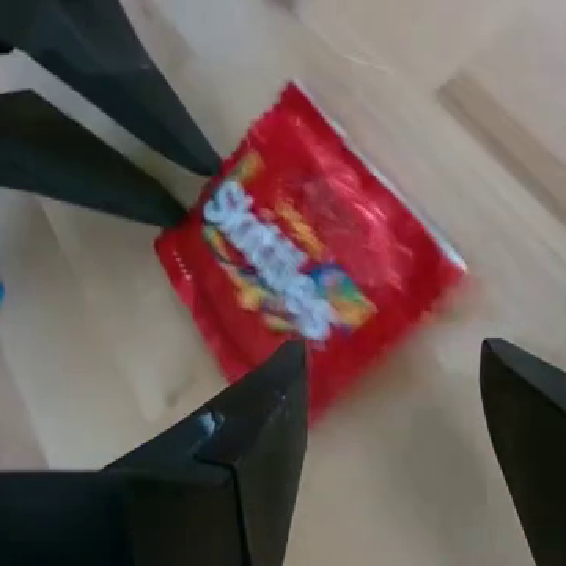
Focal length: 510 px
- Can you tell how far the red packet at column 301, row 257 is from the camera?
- 14.1 centimeters, roughly.
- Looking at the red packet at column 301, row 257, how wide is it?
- Just about 7.0 centimeters.
